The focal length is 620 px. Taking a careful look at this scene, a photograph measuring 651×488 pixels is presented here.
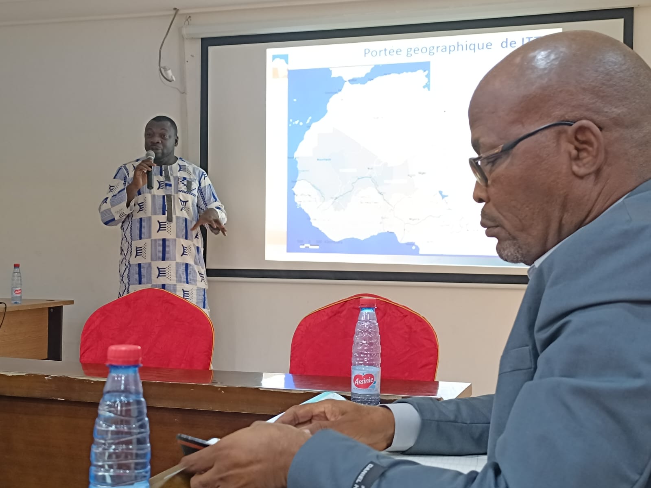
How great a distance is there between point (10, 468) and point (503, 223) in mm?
1294

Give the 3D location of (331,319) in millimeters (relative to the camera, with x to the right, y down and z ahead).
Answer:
(19, 226, 1859)

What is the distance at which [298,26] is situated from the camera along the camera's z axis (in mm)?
3854

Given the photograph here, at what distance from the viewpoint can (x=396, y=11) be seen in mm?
3689

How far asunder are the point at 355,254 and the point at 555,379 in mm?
3207

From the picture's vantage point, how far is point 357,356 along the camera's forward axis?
63.7 inches

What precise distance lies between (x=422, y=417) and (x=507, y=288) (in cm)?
272

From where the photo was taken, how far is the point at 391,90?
3.72m

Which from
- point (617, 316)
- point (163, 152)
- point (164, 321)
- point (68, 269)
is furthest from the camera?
point (68, 269)

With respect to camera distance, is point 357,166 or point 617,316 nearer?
point 617,316

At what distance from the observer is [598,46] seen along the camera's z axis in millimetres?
750

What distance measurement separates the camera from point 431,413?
102 centimetres

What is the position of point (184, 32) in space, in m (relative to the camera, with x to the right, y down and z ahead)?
(-0.91, -1.36, 4.00)

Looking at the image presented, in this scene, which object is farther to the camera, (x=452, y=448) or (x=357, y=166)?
(x=357, y=166)

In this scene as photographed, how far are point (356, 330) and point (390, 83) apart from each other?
241cm

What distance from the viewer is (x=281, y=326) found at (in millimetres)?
3900

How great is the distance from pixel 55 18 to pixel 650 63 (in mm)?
3677

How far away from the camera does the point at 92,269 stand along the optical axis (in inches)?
165

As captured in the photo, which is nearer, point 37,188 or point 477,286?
point 477,286

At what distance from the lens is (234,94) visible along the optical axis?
3.97 metres

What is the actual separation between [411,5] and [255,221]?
5.25 ft

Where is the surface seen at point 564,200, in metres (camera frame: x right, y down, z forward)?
(0.30, -0.05, 0.77)

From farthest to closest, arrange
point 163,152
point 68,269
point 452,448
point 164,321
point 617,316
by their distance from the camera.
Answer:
point 68,269 > point 163,152 > point 164,321 > point 452,448 > point 617,316
